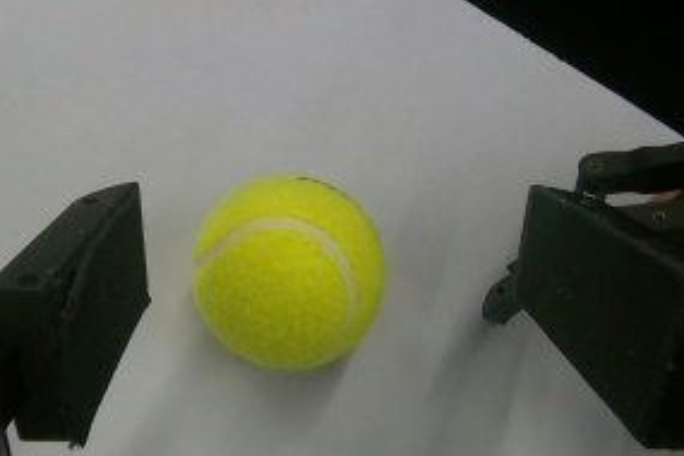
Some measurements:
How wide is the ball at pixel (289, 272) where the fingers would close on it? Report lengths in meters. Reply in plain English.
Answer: Edge to edge, the ball at pixel (289, 272) spans 0.061 meters.
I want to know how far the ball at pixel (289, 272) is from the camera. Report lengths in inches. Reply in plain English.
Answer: Measured from the camera, the ball at pixel (289, 272) is 6.1 inches away.
